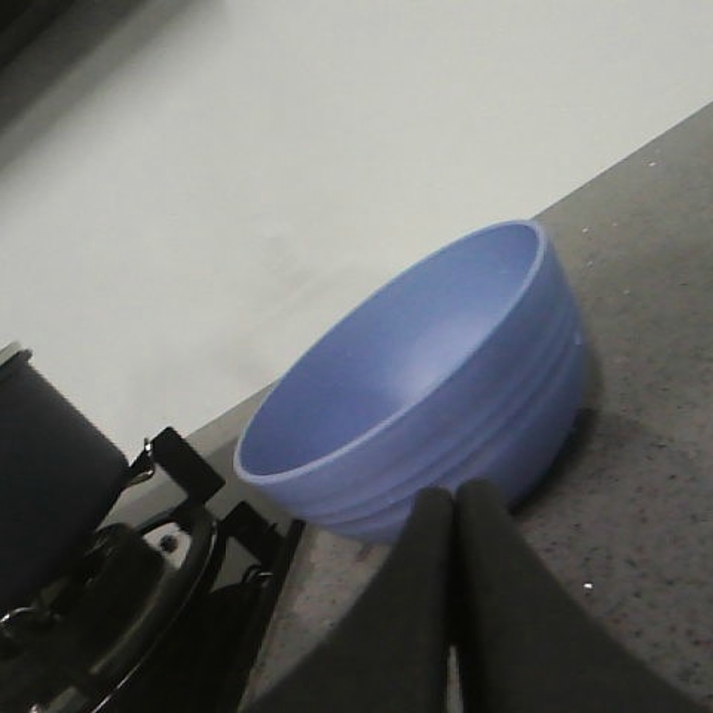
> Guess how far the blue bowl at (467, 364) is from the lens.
21.4 cm.
